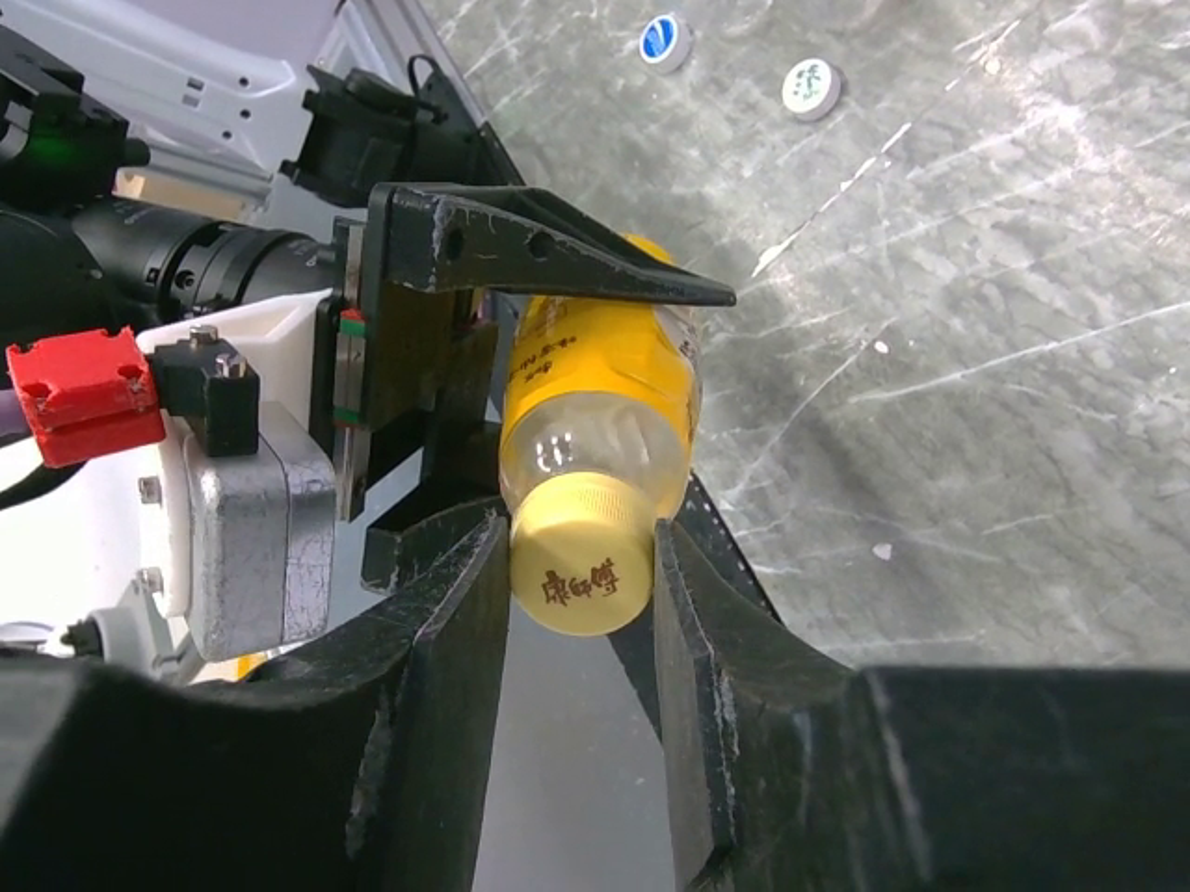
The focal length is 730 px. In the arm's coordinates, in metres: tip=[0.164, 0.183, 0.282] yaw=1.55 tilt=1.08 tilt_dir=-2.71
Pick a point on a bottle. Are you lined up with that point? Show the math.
Bottle: at (605, 389)
Where the gripper would land if it went straight down: (582, 532)
Offset right in the image ≈ -0.015 m (measured in the arm's xy plane; from this camera angle, the point appears right of the landing spot)
Offset up in the image ≈ 0.033 m
Image right, in the arm's axes = (cos(yaw), sin(yaw)) = (cos(1.55), sin(1.55)) = (0.021, 1.000)
Image up, in the arm's axes = (-sin(yaw), cos(yaw)) = (-1.000, 0.021)
Move = offset right × image right + offset up × image up = -0.015 × (0.021, 1.000) + 0.033 × (-1.000, 0.021) = (-0.033, -0.014) m
Goal = tip + move = (0.164, 0.183) + (-0.033, -0.014) = (0.131, 0.169) m
Distance to move = √((-0.033)² + (-0.014)²) = 0.036 m
Lined up (within 0.02 m)? 0.036 ≥ 0.02, so no
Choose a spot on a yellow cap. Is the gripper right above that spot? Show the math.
Yellow cap: at (584, 524)
Where the gripper would land if it went straight down: (582, 532)
Offset right in the image ≈ 0.008 m
Offset up in the image ≈ 0.003 m
Image right, in the arm's axes = (cos(yaw), sin(yaw)) = (cos(1.55), sin(1.55)) = (0.021, 1.000)
Image up, in the arm's axes = (-sin(yaw), cos(yaw)) = (-1.000, 0.021)
Move = offset right × image right + offset up × image up = 0.008 × (0.021, 1.000) + 0.003 × (-1.000, 0.021) = (-0.003, 0.008) m
Goal = tip + move = (0.164, 0.183) + (-0.003, 0.008) = (0.161, 0.191) m
Distance to move = √((-0.003)² + 0.008²) = 0.009 m
Lined up (within 0.02 m)? 0.009 < 0.02, so yes
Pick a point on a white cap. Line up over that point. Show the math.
White cap: at (811, 88)
Where the gripper would land if it went straight down: (582, 532)
Offset right in the image ≈ -0.067 m (measured in the arm's xy plane; from this camera angle, the point appears right of the landing spot)
Offset up in the image ≈ 0.225 m
Image right, in the arm's axes = (cos(yaw), sin(yaw)) = (cos(1.55), sin(1.55)) = (0.021, 1.000)
Image up, in the arm's axes = (-sin(yaw), cos(yaw)) = (-1.000, 0.021)
Move = offset right × image right + offset up × image up = -0.067 × (0.021, 1.000) + 0.225 × (-1.000, 0.021) = (-0.226, -0.062) m
Goal = tip + move = (0.164, 0.183) + (-0.226, -0.062) = (-0.062, 0.121) m
Distance to move = √((-0.226)² + (-0.062)²) = 0.234 m
Lined up before moving (within 0.02 m)? 0.234 ≥ 0.02, so no
